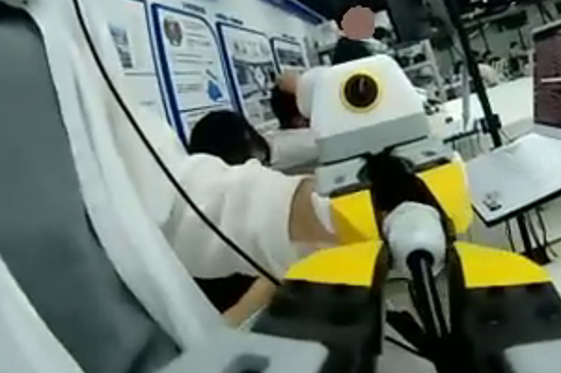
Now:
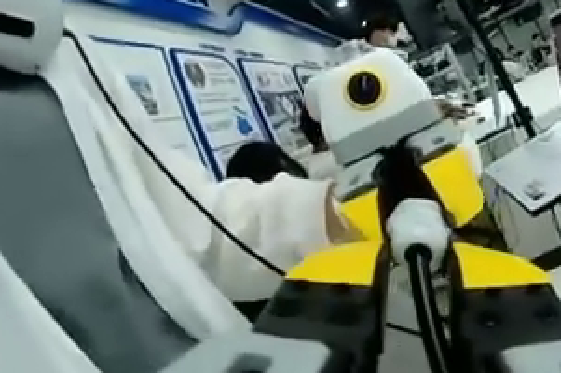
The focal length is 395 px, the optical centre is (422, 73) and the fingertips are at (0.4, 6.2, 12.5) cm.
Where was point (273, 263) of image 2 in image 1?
[234, 243]
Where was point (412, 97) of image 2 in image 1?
[408, 108]
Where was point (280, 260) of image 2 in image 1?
[242, 240]
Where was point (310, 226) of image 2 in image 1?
[271, 210]
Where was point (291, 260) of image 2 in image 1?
[249, 239]
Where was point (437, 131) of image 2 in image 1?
[428, 144]
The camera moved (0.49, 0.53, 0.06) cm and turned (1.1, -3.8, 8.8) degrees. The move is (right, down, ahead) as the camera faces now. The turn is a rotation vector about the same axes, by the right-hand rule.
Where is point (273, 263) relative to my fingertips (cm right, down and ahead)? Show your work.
In image 1: (234, 243)
Lens distortion: too large to triangulate
Depth by eye: about 31.9 cm
Right of the camera: about -14.0 cm
Down from the camera: about 17.7 cm
Offset = (right, down, depth) - fingertips = (-14.0, 17.7, 31.9) - (0.4, 6.2, 12.5) = (-14.4, 11.5, 19.4) cm
Is that point where the fingertips would close? no
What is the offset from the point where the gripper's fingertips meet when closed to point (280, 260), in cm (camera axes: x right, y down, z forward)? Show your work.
In image 1: (242, 240)
Lens distortion: too large to triangulate
Depth by eye: about 32.1 cm
Right of the camera: about -13.2 cm
Down from the camera: about 17.3 cm
Offset = (right, down, depth) - fingertips = (-13.2, 17.3, 32.1) - (0.4, 6.2, 12.5) = (-13.6, 11.1, 19.6) cm
Is that point where the fingertips would close? no
